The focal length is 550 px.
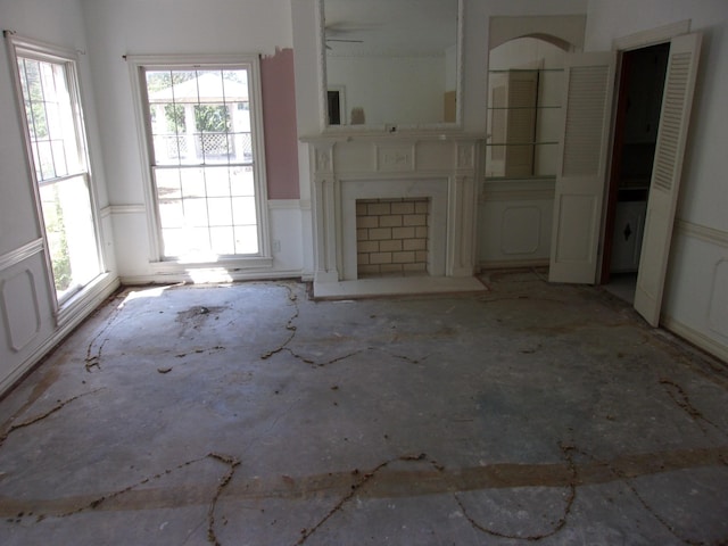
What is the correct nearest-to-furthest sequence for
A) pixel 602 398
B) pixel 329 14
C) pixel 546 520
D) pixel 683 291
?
1. pixel 546 520
2. pixel 602 398
3. pixel 683 291
4. pixel 329 14

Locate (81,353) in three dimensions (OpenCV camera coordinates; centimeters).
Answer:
(-207, 59, 402)

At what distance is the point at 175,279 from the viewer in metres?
5.62

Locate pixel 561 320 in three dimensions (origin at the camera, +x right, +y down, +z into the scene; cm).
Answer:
(159, 38, 444)

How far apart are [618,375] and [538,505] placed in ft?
4.80

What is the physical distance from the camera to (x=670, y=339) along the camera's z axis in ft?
13.2

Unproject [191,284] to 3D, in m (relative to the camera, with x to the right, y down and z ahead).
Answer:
(-1.74, 0.12, 5.53)

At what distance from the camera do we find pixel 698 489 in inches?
96.7

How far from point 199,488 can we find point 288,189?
3.49m

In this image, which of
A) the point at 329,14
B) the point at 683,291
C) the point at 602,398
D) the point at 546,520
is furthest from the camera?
the point at 329,14

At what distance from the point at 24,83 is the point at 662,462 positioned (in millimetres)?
4767

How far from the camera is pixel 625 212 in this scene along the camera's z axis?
5.33m

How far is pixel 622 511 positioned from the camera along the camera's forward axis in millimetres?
2334

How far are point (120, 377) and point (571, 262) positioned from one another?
4.06 m

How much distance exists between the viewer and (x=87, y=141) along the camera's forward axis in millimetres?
4883

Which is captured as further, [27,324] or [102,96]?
[102,96]

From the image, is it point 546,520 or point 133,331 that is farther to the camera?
point 133,331

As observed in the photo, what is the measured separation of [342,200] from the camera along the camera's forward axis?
5305 mm

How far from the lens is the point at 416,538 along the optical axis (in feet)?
7.26

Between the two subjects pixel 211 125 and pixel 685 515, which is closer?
pixel 685 515

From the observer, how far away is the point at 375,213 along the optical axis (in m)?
5.58

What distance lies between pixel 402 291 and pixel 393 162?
1.24 meters

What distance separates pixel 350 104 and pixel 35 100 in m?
2.56
